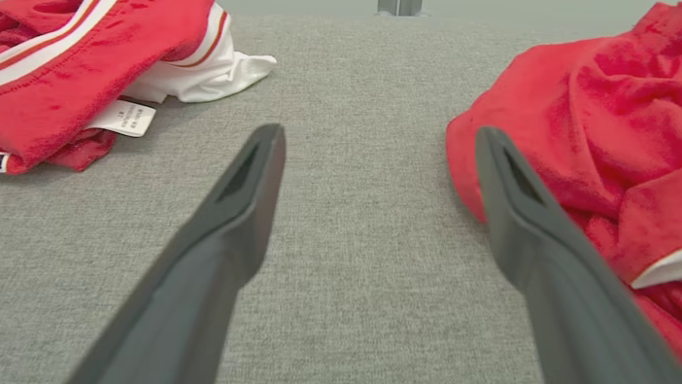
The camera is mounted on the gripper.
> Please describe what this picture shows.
Two open grey gripper fingers extend over a grey textured surface, with crumpled red and white fabric items at the left and right.
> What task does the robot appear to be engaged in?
Handling or sorting clothing.
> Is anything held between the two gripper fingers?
No, nothing is held.
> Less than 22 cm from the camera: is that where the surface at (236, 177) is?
Yes
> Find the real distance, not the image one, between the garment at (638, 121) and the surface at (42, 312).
About 26.8 cm
